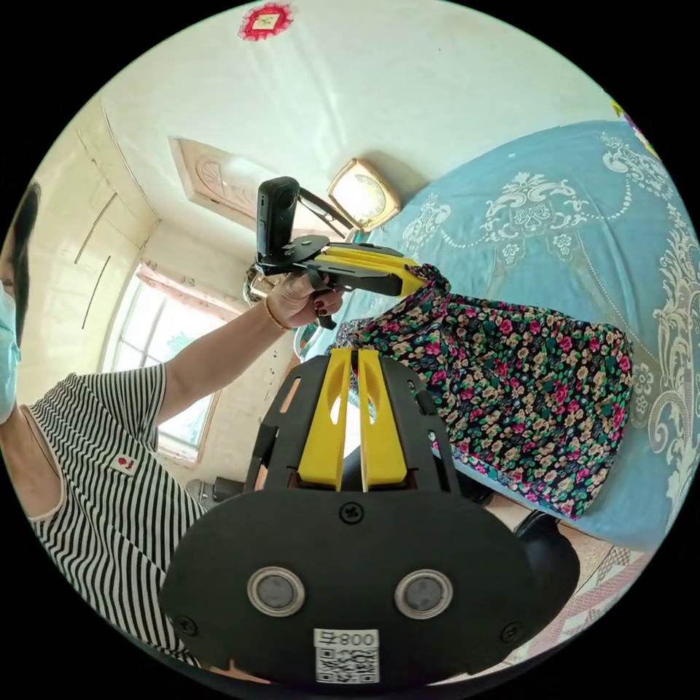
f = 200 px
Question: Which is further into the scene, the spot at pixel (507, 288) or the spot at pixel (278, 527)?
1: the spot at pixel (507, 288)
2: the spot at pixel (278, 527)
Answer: 1

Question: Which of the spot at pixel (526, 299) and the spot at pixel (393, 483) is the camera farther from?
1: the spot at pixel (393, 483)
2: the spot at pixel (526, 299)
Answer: 2

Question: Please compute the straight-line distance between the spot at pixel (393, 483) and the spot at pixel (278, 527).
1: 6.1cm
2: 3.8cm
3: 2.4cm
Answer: 2

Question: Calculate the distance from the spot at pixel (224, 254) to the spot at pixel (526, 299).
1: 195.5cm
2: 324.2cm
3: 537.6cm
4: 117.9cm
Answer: 2

